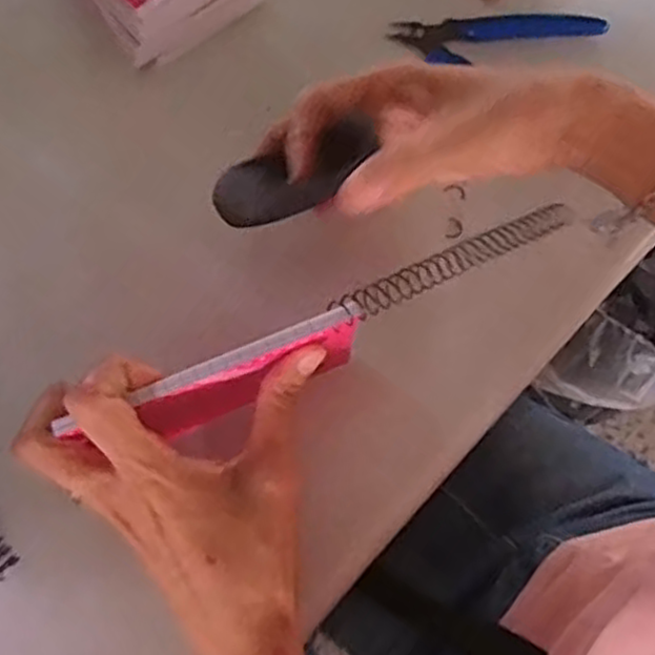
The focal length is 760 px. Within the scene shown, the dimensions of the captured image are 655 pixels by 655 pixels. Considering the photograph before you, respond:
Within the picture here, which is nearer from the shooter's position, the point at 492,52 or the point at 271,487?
the point at 271,487

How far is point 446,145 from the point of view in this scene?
0.33 meters

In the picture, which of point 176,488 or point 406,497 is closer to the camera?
point 176,488

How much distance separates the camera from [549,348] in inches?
16.16

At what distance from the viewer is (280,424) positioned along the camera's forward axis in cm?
31.9

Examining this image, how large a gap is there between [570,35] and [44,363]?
354 millimetres

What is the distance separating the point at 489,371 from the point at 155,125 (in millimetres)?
235

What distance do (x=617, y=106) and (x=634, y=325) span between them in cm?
73.2

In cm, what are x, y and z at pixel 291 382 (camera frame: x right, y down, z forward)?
(-1.6, 2.3, 32.8)

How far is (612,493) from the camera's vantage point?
21.16 inches

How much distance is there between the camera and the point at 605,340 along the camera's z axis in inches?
35.28

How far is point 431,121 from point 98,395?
0.18m

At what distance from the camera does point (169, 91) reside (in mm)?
445

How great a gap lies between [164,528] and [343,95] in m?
0.20

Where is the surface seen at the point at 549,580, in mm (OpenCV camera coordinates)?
(117, 134, 415)

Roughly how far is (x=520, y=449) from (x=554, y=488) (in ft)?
0.12

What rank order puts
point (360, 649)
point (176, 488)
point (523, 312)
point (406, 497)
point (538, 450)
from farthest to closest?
1. point (538, 450)
2. point (360, 649)
3. point (523, 312)
4. point (406, 497)
5. point (176, 488)

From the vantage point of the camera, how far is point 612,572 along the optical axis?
0.39 meters

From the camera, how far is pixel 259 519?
30.7cm

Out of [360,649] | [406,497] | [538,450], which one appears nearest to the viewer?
[406,497]

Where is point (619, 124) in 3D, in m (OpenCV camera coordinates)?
(0.132, -0.092, 0.350)

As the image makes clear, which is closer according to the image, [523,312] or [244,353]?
[244,353]

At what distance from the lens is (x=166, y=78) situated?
447 millimetres
